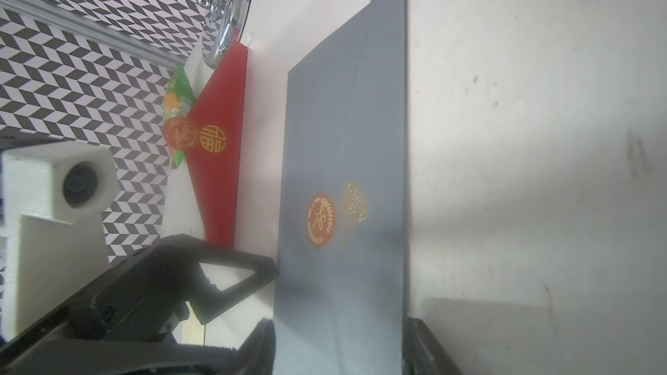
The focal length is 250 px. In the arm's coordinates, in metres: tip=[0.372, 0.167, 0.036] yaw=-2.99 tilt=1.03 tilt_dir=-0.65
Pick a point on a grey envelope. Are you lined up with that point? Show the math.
Grey envelope: pixel (339, 285)
Going straight down, the gripper lands at: (369, 318)
Offset right in the image ≈ -0.020 m
Offset up in the image ≈ 0.011 m
Image right, in the arm's axes = (cos(yaw), sin(yaw)) = (cos(-2.99), sin(-2.99)) = (-0.989, -0.151)
Image up, in the arm's axes = (-sin(yaw), cos(yaw)) = (0.151, -0.989)
Move = offset right · image right + offset up · image up = -0.020 · (-0.989, -0.151) + 0.011 · (0.151, -0.989) = (0.021, -0.008) m
Goal = tip + move = (0.372, 0.167) + (0.021, -0.008) = (0.393, 0.159) m
Length of the move = √(0.021² + (-0.008)²) = 0.022 m
Lined up (within 0.02 m)? 0.022 ≥ 0.02, so no
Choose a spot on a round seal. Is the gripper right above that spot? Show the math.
Round seal: pixel (321, 209)
Going straight down, the gripper lands at: (369, 318)
Offset right in the image ≈ -0.034 m
Offset up in the image ≈ 0.048 m
Image right, in the arm's axes = (cos(yaw), sin(yaw)) = (cos(-2.99), sin(-2.99)) = (-0.989, -0.151)
Image up, in the arm's axes = (-sin(yaw), cos(yaw)) = (0.151, -0.989)
Move = offset right · image right + offset up · image up = -0.034 · (-0.989, -0.151) + 0.048 · (0.151, -0.989) = (0.041, -0.042) m
Goal = tip + move = (0.372, 0.167) + (0.041, -0.042) = (0.413, 0.125) m
Length of the move = √(0.041² + (-0.042)²) = 0.059 m
Lined up (within 0.02 m)? 0.059 ≥ 0.02, so no
